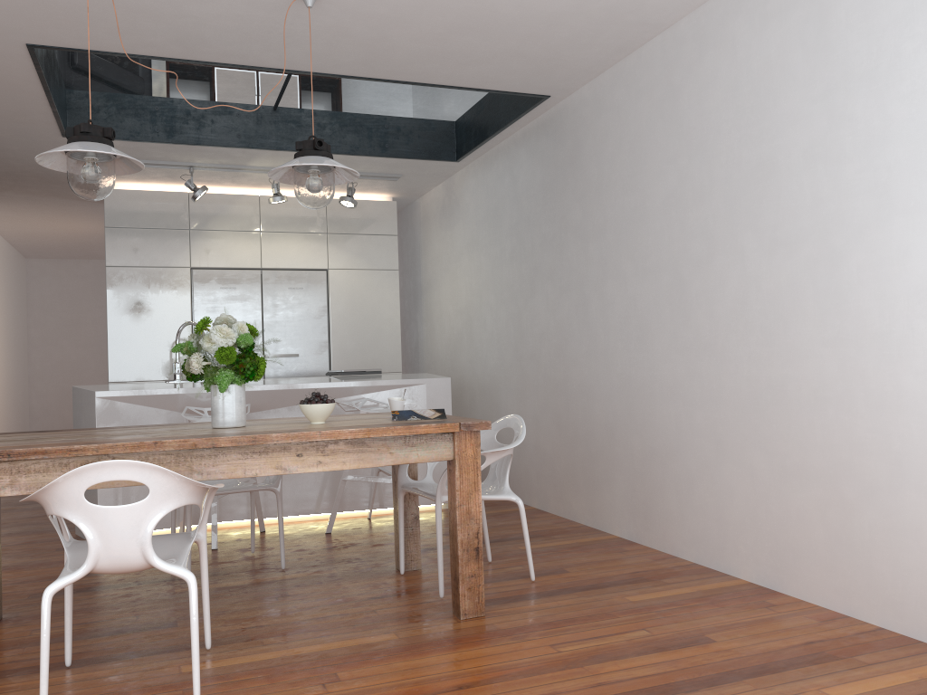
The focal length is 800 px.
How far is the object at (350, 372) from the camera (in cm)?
573.8
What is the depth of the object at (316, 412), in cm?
318.2
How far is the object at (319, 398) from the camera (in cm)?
318.4
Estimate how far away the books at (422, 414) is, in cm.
332.4
